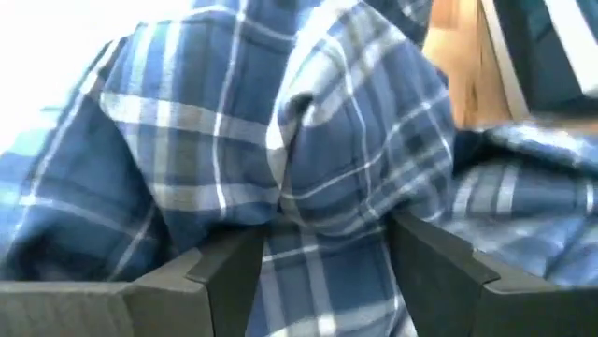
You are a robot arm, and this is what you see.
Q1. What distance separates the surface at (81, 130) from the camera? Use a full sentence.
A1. The surface at (81, 130) has a depth from the camera of 7.2 cm.

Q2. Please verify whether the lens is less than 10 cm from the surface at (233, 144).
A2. Yes

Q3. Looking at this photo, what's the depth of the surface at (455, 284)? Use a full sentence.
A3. In camera coordinates, the surface at (455, 284) has a depth of 6.5 cm.

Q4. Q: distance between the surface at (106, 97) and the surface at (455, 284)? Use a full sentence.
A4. The surface at (455, 284) lies at a distance from the surface at (106, 97) of about 9.0 cm.

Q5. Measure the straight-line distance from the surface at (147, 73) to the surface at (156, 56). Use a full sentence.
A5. The real-world distance between the surface at (147, 73) and the surface at (156, 56) is approximately 0.4 cm.

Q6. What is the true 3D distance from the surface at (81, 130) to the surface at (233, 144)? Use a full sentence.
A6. The surface at (233, 144) lies at a distance from the surface at (81, 130) of about 3.6 cm.

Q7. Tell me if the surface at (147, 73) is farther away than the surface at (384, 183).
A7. No

